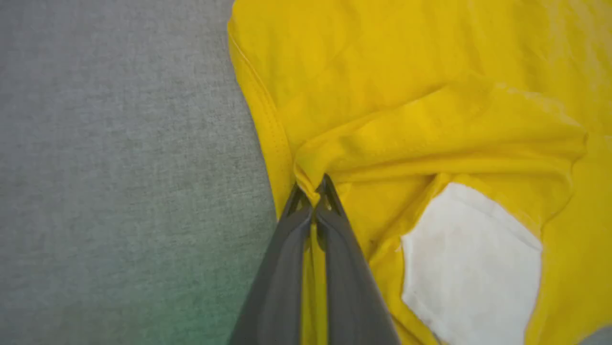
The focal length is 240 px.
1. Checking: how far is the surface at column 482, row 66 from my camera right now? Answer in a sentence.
From the lens, the surface at column 482, row 66 is about 0.154 m away.
